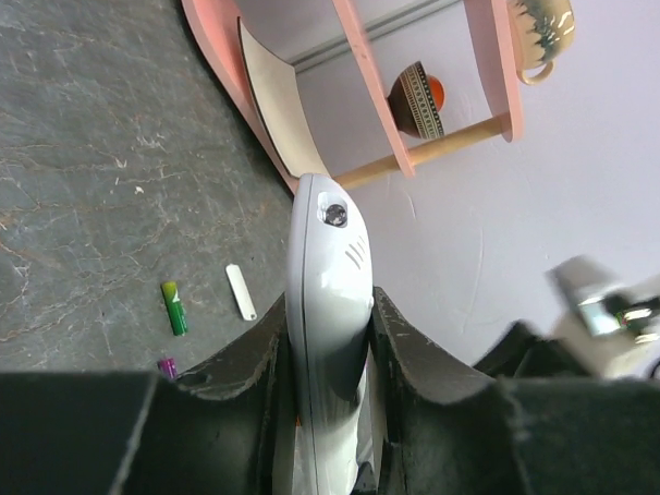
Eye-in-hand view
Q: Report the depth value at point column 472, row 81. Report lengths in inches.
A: 31.3 inches or so.
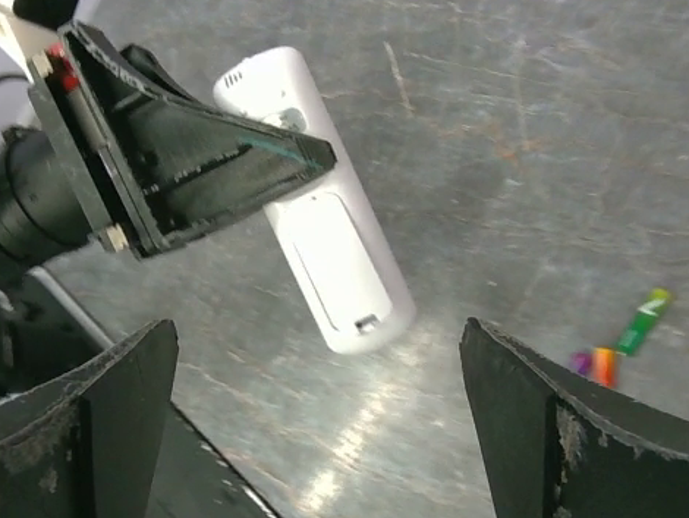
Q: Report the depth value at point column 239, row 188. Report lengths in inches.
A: 9.7 inches or so.
